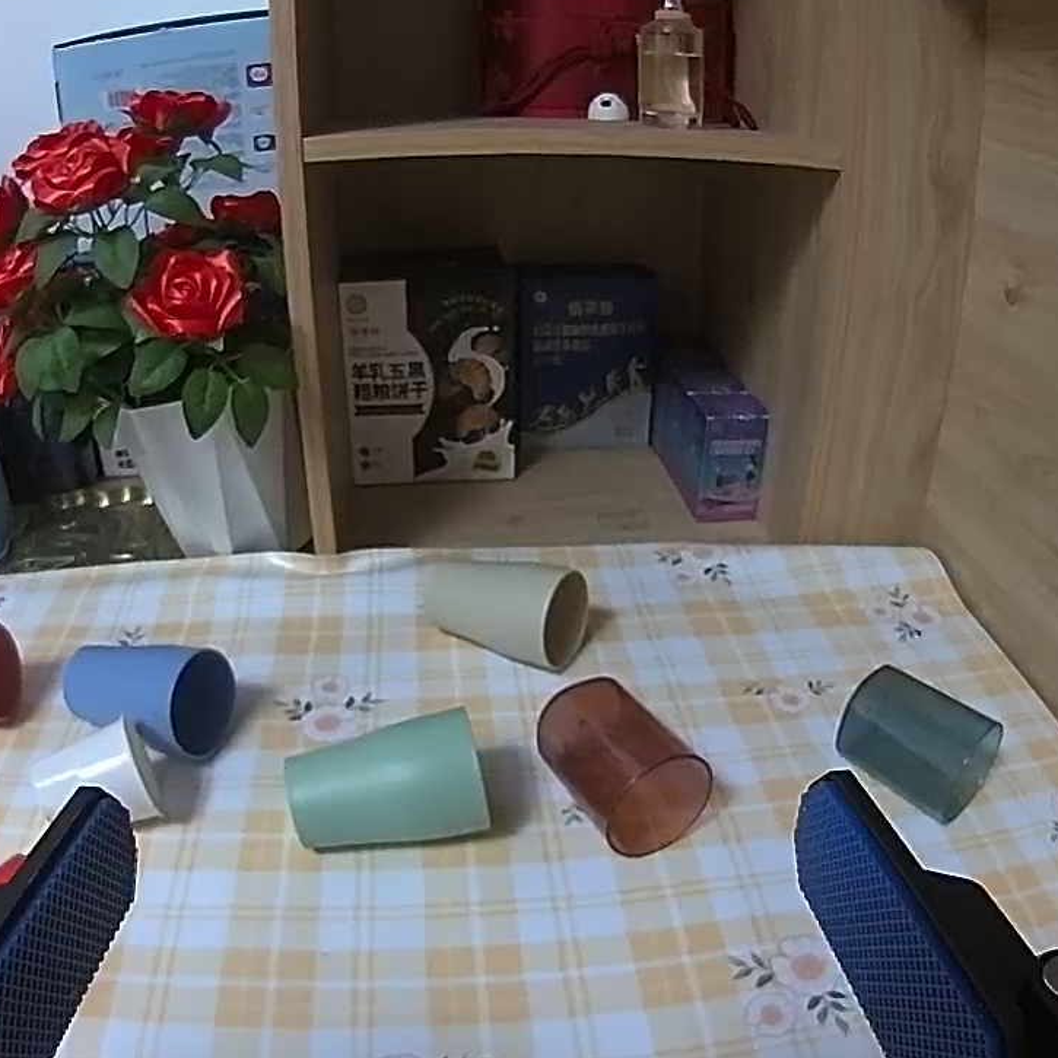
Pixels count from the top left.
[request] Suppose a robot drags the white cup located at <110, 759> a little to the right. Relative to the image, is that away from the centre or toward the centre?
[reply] toward the centre
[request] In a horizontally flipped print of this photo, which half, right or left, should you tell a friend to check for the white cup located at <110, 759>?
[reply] right
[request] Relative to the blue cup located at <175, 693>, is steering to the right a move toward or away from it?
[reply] away from
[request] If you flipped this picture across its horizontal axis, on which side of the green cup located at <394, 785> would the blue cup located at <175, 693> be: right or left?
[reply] left
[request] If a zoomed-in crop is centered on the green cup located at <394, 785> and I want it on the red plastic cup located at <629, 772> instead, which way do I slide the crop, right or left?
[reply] right
